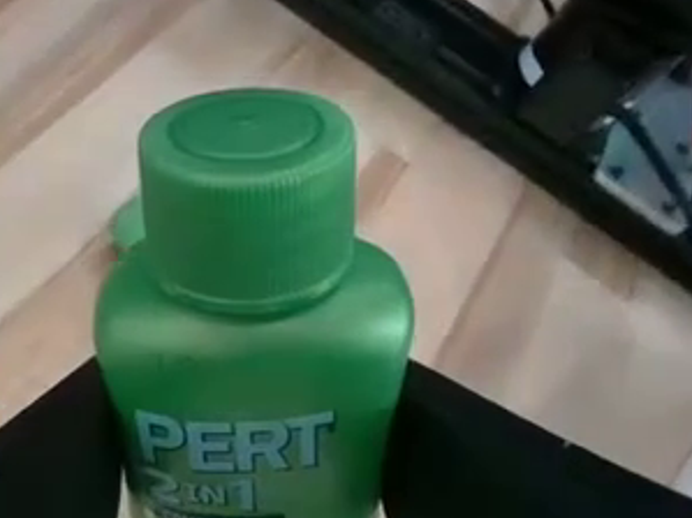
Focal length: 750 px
In camera coordinates, the surface at column 158, row 188 has a depth of 3.0 inches.
Of the surface at column 524, row 19 and the surface at column 93, row 239, the one in front from the camera's view is the surface at column 93, row 239.
The camera depth at the surface at column 396, row 91 is 16.0 inches.
Relative to the camera, the surface at column 376, row 315 sits at a depth of 3.3 inches.
Comparing how far the surface at column 311, row 313 and the surface at column 614, row 280 are from the camera, the farther is the surface at column 614, row 280.
